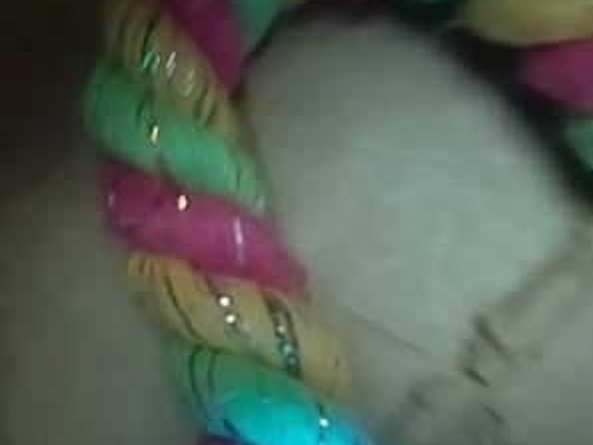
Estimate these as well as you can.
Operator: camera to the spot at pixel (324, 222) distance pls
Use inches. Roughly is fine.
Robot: roughly 3 in
